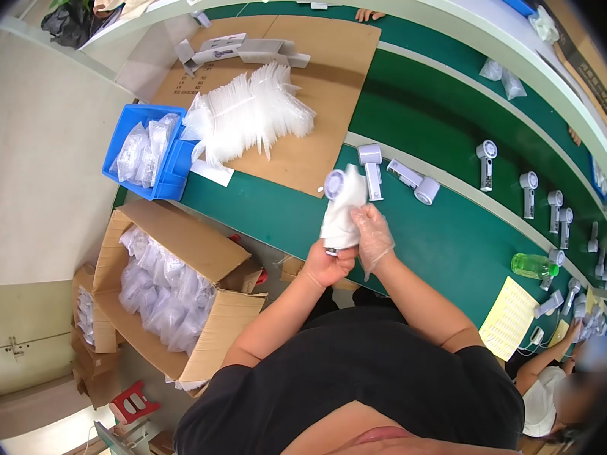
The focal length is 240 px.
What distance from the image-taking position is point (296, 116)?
1.735ft

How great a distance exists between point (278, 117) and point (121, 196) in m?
1.665

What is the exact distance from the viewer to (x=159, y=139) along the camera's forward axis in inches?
21.62

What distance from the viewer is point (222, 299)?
0.557 meters

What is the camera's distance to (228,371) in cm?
31.5

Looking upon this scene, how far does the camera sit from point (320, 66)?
649mm

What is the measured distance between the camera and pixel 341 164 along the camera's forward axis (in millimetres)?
469

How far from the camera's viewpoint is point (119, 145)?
643 mm

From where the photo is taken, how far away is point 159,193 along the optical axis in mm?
611

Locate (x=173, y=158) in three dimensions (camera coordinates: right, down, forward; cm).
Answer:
(-38.4, -21.0, 60.1)

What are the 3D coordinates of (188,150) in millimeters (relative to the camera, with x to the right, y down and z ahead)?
(-362, -248, 651)

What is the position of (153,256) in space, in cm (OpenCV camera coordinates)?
(-54.2, 10.2, 72.2)

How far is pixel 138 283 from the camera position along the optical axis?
73.6 centimetres

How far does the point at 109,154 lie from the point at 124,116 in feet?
0.527
